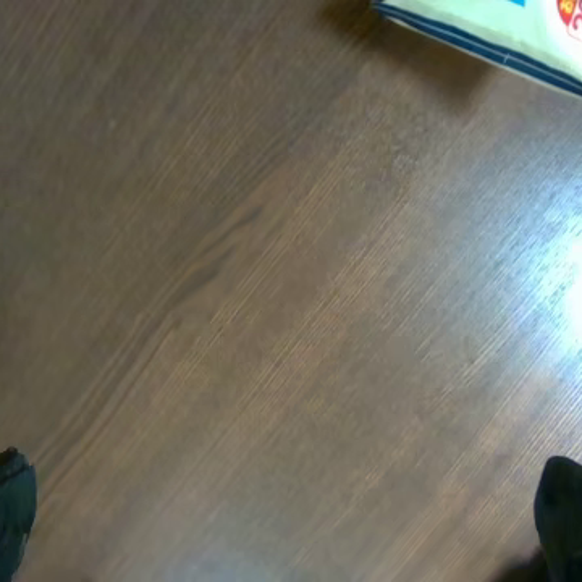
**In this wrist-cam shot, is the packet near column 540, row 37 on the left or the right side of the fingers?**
Pretty sure it's right.

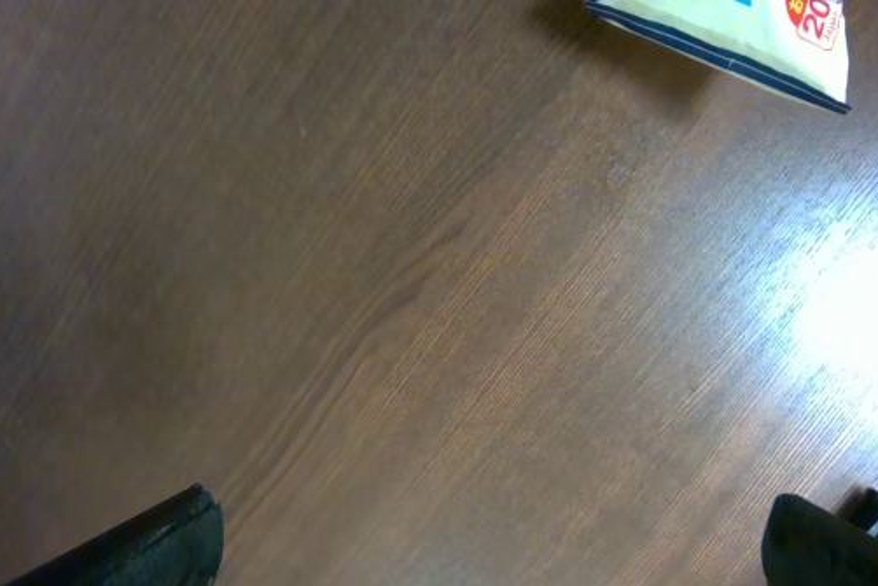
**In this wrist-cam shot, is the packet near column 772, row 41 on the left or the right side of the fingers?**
Pretty sure it's right.

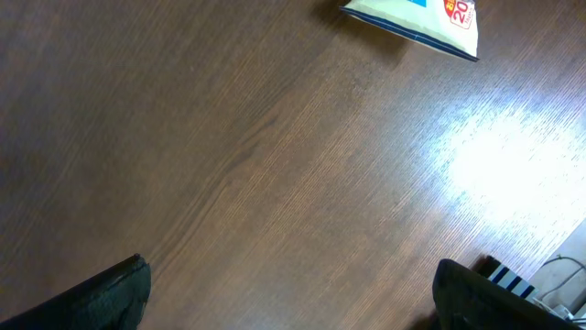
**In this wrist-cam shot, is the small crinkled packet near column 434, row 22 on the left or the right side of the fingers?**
Pretty sure it's right.

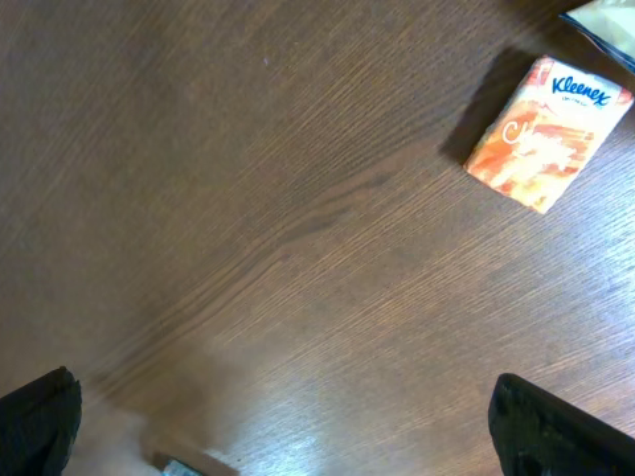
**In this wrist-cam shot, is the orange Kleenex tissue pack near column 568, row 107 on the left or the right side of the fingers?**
Pretty sure it's right.

